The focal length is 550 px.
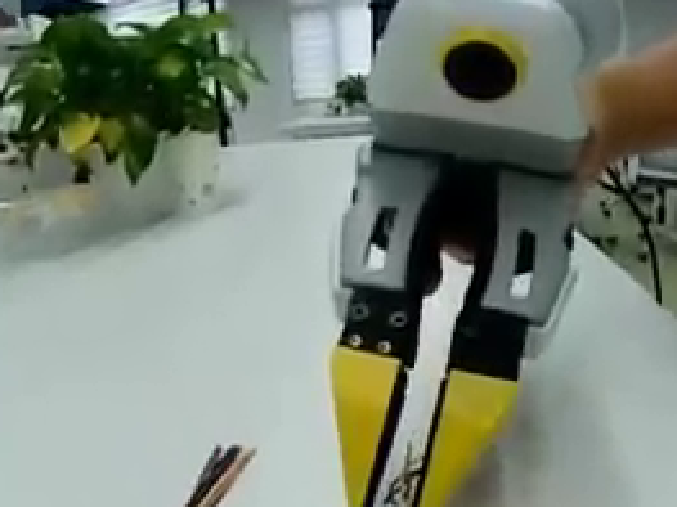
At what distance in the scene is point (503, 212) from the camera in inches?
7.25

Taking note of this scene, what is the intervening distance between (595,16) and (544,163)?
58 mm

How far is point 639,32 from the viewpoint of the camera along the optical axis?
4.22 m

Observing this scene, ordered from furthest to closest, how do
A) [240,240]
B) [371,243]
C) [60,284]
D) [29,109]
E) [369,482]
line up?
1. [29,109]
2. [240,240]
3. [60,284]
4. [371,243]
5. [369,482]

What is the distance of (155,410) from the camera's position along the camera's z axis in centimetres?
26.8

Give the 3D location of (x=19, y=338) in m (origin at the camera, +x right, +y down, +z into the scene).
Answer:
(-0.263, 0.060, 0.386)

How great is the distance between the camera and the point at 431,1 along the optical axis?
155mm

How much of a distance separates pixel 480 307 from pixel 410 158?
0.209 feet

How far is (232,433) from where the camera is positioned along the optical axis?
24.4 centimetres

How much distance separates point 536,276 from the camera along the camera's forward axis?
0.17 meters

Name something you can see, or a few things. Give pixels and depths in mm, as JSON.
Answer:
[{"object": "potted plant", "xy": [124, 99], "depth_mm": 653}]

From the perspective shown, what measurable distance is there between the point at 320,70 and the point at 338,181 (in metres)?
4.85

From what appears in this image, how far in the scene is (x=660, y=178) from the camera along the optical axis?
2.53 metres

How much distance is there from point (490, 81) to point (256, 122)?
5685 mm

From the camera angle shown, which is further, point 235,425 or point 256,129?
point 256,129

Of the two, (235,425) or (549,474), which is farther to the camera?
(235,425)

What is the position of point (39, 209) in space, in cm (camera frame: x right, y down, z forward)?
(-40.4, -7.1, 65.6)

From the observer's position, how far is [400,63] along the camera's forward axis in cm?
16.8
